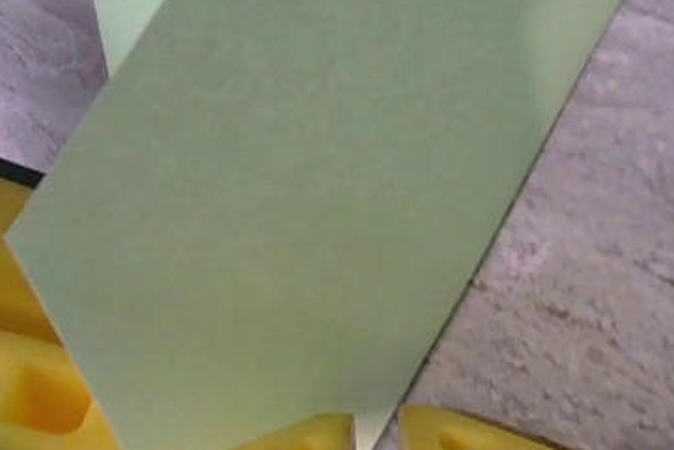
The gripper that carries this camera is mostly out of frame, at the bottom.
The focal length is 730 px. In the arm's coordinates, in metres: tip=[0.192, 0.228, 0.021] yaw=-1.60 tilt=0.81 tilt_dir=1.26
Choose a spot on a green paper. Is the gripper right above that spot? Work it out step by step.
Green paper: pixel (258, 232)
Going straight down, the gripper lands at: (392, 436)
Offset right in the picture ≈ 0.001 m
Offset up in the picture ≈ 0.033 m
Picture right, in the arm's axes = (cos(yaw), sin(yaw)) = (cos(-1.60), sin(-1.60)) = (-0.029, -1.000)
Picture up, in the arm's axes = (-sin(yaw), cos(yaw)) = (1.000, -0.029)
Move = offset right · picture right + offset up · picture up = 0.001 · (-0.029, -1.000) + 0.033 · (1.000, -0.029) = (0.033, -0.002) m
New position = tip + move = (0.192, 0.228) + (0.033, -0.002) = (0.225, 0.226) m
Distance to move = √(0.033² + (-0.002)²) = 0.033 m
Lined up (within 0.02 m)? 0.033 ≥ 0.02, so no
